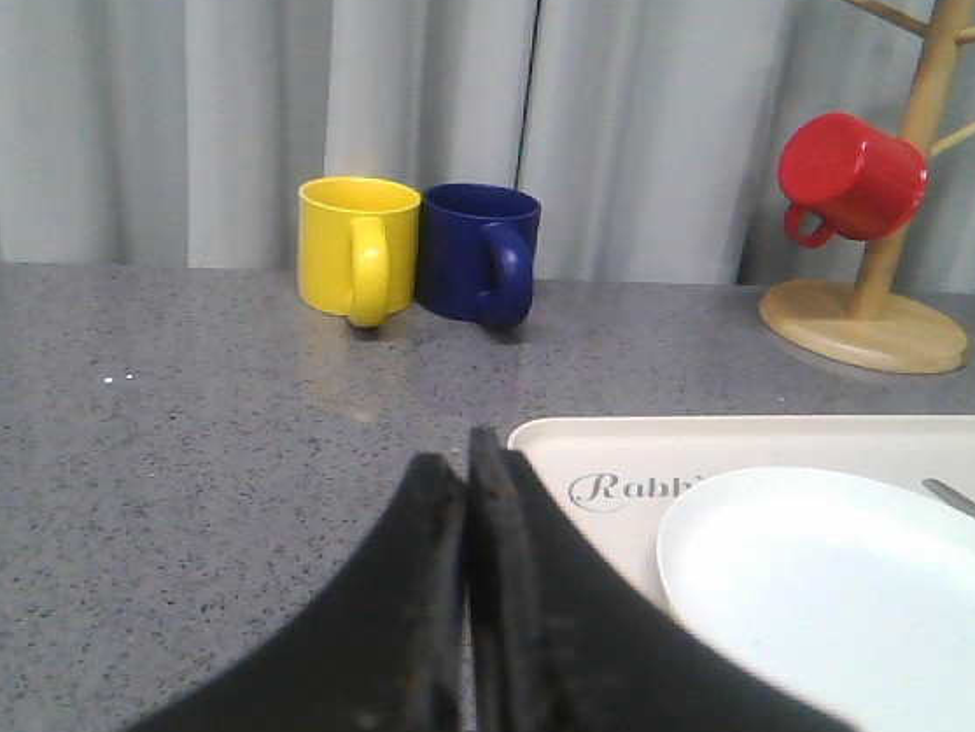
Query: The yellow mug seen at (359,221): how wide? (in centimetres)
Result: 8.2 cm.
